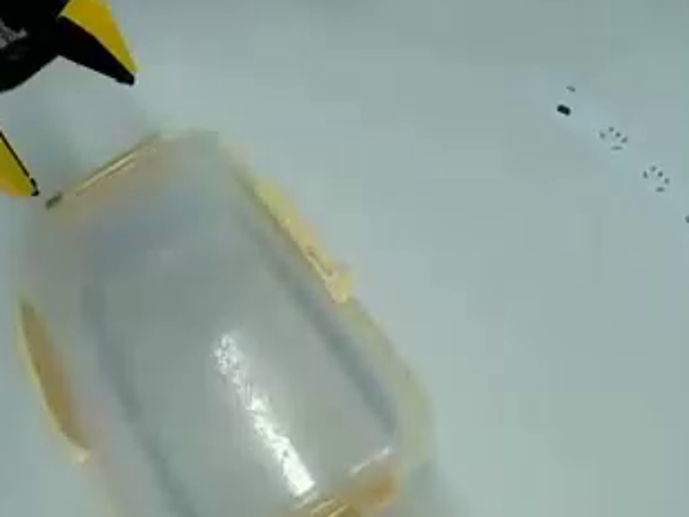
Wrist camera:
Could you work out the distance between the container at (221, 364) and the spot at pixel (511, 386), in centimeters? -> 14.3 cm.
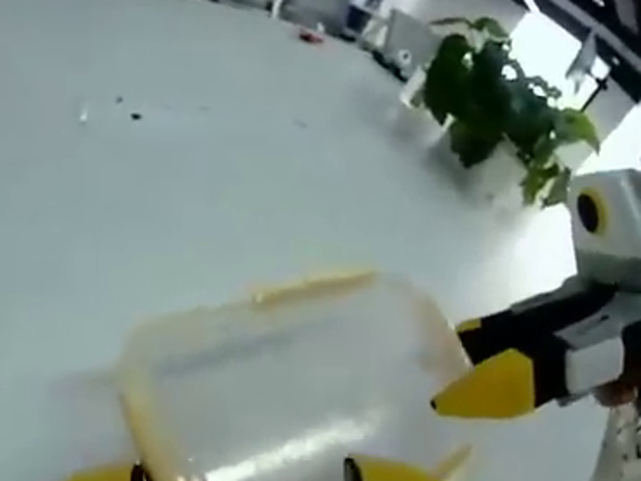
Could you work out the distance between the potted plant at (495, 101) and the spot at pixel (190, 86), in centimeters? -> 45.5 cm.
